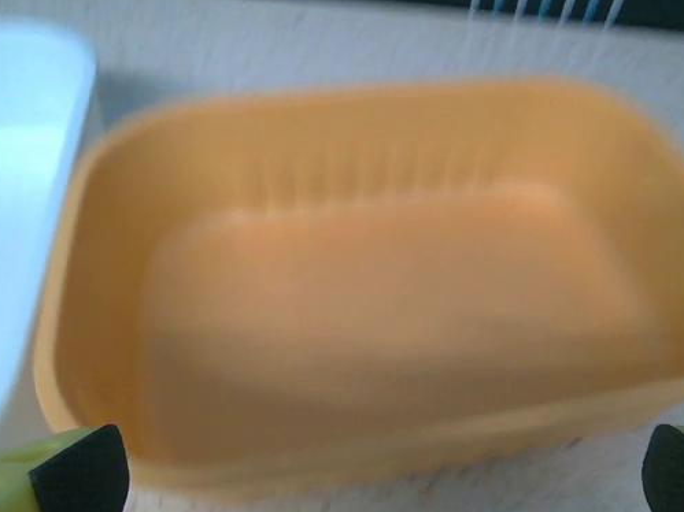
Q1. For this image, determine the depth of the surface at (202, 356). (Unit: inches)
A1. 8.9 in

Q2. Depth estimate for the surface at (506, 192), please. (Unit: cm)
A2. 28.7 cm

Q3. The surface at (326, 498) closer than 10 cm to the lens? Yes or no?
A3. No

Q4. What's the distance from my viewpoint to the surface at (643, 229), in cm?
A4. 23.8 cm

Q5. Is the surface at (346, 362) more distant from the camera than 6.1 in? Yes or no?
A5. Yes

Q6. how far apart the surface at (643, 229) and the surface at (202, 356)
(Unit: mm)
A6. 204 mm

